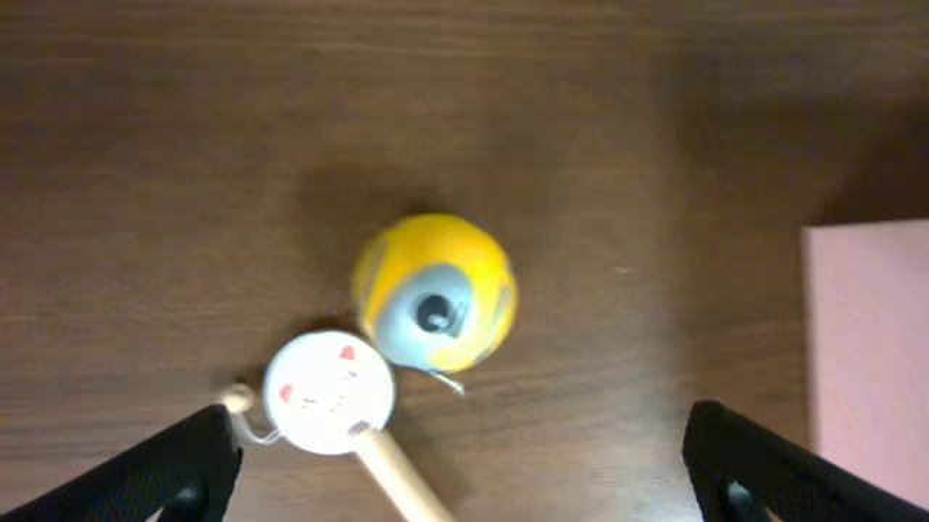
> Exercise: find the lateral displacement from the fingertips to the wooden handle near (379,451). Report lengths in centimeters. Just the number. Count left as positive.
+3.5
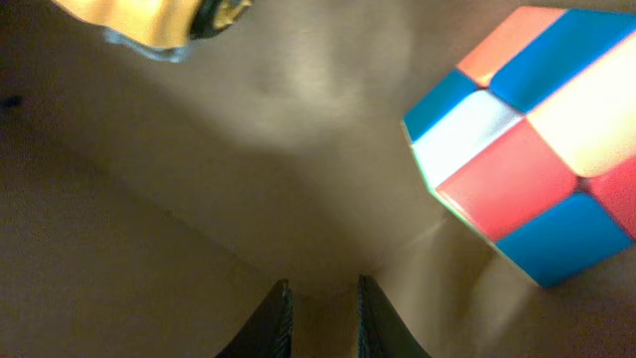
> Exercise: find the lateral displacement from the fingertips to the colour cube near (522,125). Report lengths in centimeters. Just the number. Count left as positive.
-4.6
